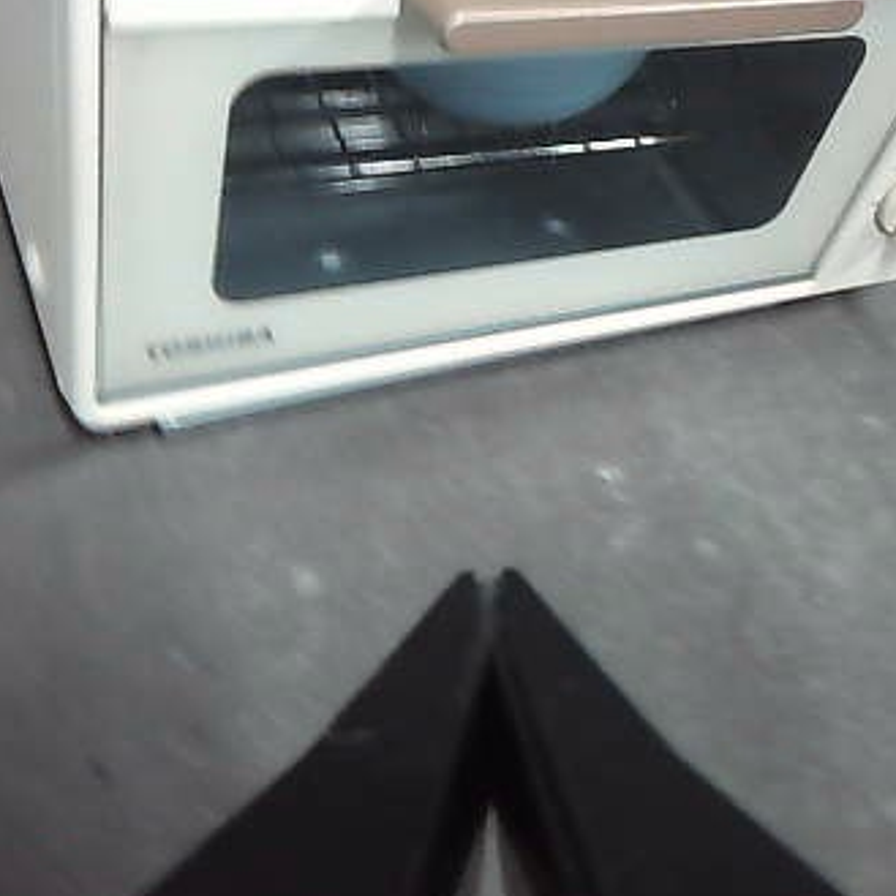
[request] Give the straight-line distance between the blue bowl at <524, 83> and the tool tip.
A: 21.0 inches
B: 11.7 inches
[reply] B
